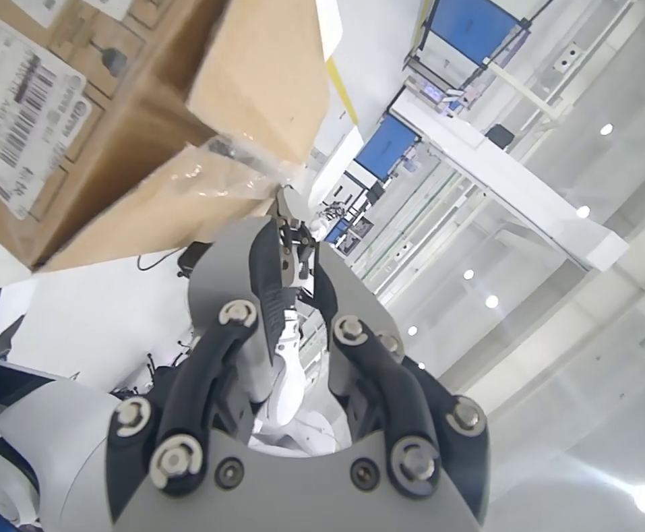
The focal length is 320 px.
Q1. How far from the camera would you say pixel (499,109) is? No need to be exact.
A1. That's 556 centimeters.

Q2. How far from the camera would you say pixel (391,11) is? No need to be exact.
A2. That's 290 centimeters.

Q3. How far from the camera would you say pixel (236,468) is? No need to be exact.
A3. That's 6 centimeters.

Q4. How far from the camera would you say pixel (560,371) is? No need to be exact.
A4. That's 536 centimeters.

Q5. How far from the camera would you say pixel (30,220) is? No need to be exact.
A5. That's 16 centimeters.

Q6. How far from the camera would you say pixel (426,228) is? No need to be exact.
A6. That's 714 centimeters.

